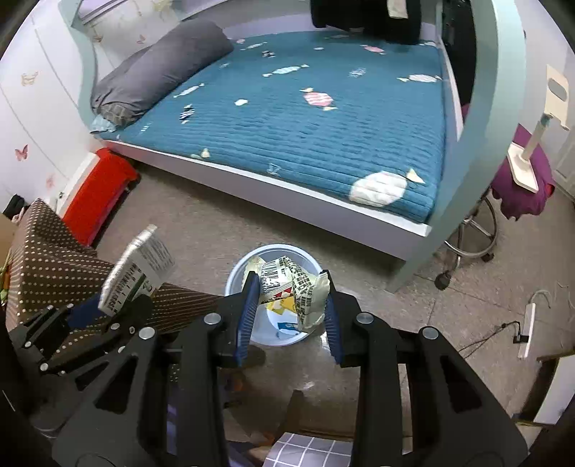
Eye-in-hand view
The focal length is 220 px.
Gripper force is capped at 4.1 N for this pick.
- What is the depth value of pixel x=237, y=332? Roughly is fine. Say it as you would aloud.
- seventy-four millimetres
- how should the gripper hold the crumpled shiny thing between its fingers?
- Lightly, without squashing it.
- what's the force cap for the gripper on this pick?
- 4.1 N
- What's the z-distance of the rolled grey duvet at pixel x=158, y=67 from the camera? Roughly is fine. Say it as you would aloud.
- seven hundred ninety-seven millimetres
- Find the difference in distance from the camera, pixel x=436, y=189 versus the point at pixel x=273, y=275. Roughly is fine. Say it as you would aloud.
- two hundred ten millimetres
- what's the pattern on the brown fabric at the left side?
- It's covered in small, light-coloured dots.
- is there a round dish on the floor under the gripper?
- Yes, there is.
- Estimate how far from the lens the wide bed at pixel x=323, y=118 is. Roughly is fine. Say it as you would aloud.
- four hundred eighty-seven millimetres
